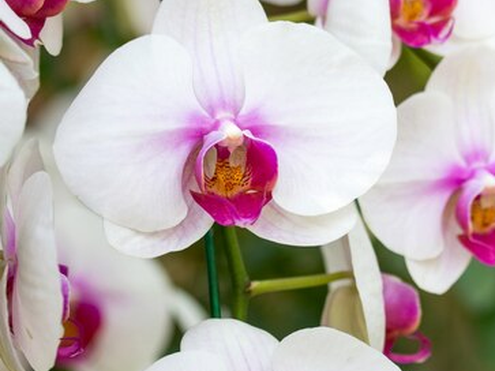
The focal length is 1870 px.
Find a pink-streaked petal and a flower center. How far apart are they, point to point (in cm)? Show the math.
Pink-streaked petal: at (37, 276), depth ≈ 52.3 cm
Flower center: at (235, 177), depth ≈ 54.1 cm
Gap across the image ≈ 6.1 cm
Depth gap = 54.1 − 52.3 = 1.8 cm
Distance = √(gap across the image² + depth gap²) = √(6.1² + 1.8²) = 6.4 cm
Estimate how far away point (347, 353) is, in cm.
54.0
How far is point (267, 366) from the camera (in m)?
0.543
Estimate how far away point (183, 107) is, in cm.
54.4
